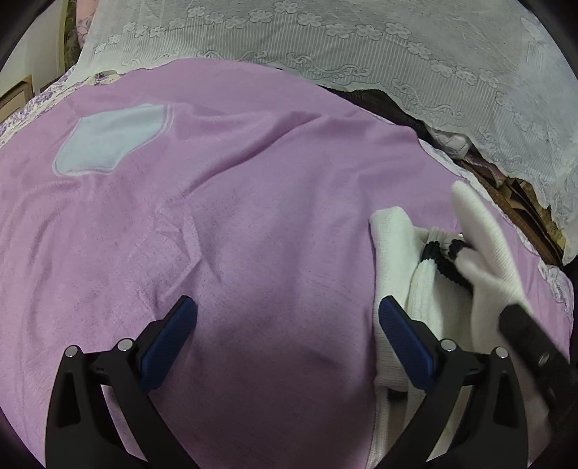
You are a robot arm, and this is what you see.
Do you think the point at x=281, y=296 or the point at x=238, y=157 is closer to the camera?
the point at x=281, y=296
Compute the depth of the point at x=250, y=119 in camera coordinates.
19.3 centimetres
Say whether the point at x=138, y=326 is located less than 6 centimetres from the camera that shot this. Return a boolean.
false
Find the depth of the point at x=299, y=143.
21.4 centimetres
Now determine: the point at x=354, y=299 or the point at x=302, y=363, which is farther from the camera?
the point at x=354, y=299
Distance of the point at x=138, y=326 relative to the point at x=302, y=363?
9.5 centimetres
